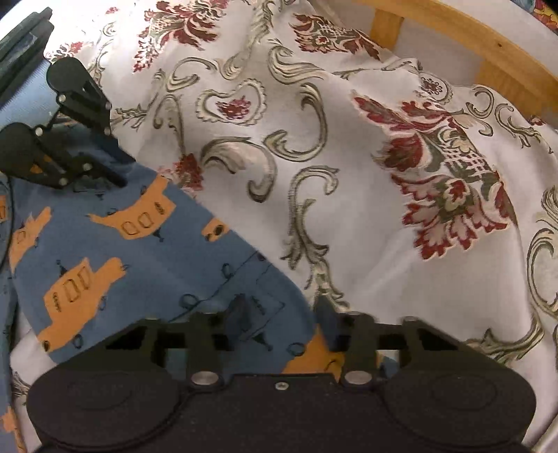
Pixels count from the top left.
**Question:** At what distance from the camera does the spot at pixel (261, 247) appear (cm)? Leave out the unit.
**Answer:** 17.4

**Question:** What is the distance between the spot at pixel (465, 168) and the spot at pixel (128, 105), measured point to point (cm)? Leave out the unit.
**Answer:** 33.5

**Question:** Tell me which of the spot at pixel (458, 53) and the spot at pixel (260, 236) sits nearer to the lens.
**Answer:** spot at pixel (260, 236)

**Question:** which one is more distant the spot at pixel (465, 168) or the spot at pixel (128, 105)
**Answer:** spot at pixel (128, 105)

**Question:** Compared with the spot at pixel (424, 125), is the spot at pixel (134, 92) closer to the camera?
**Answer:** Nope

